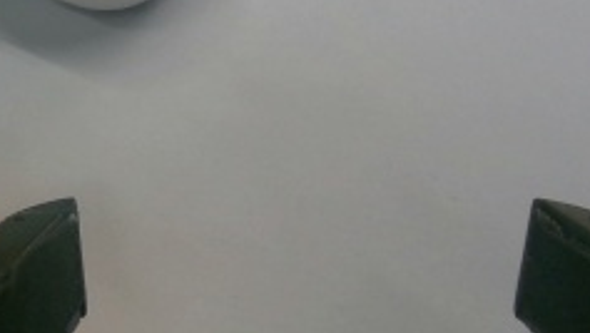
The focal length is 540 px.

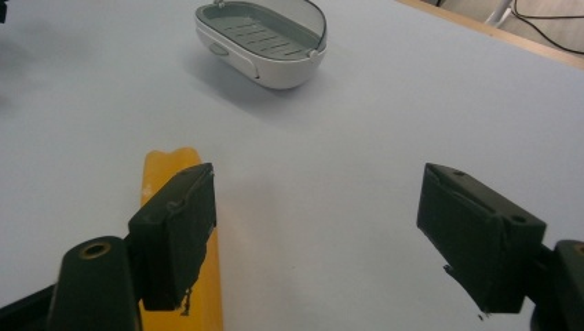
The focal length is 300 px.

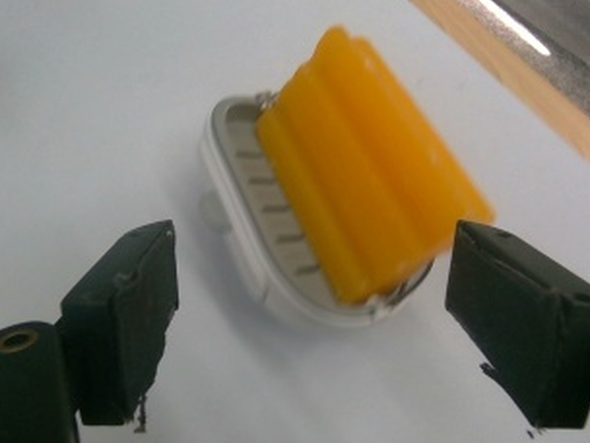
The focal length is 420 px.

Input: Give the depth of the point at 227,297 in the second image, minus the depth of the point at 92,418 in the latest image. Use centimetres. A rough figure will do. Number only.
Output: 12
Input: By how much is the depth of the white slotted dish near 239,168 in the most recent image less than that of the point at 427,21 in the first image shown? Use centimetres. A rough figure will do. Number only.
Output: 6
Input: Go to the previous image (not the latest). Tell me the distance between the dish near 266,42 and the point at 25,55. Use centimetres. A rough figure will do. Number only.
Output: 27
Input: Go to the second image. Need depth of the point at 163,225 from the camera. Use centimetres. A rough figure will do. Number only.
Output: 7
